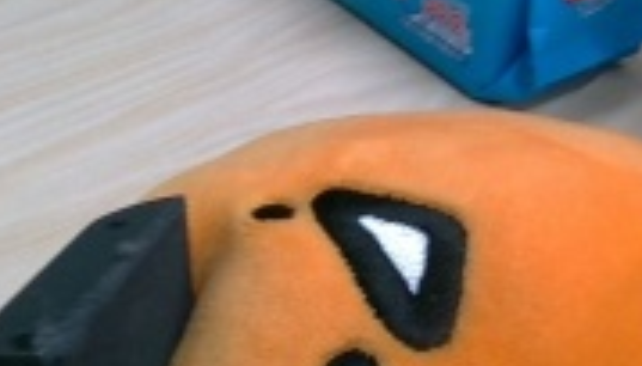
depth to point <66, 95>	10 inches
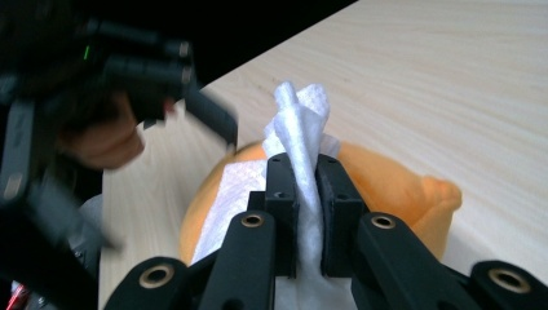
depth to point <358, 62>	15 inches
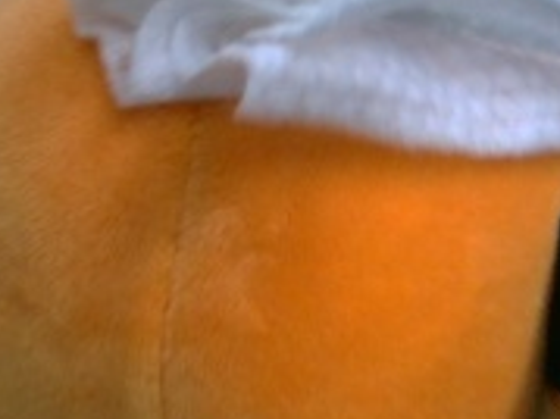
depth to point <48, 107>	3 inches
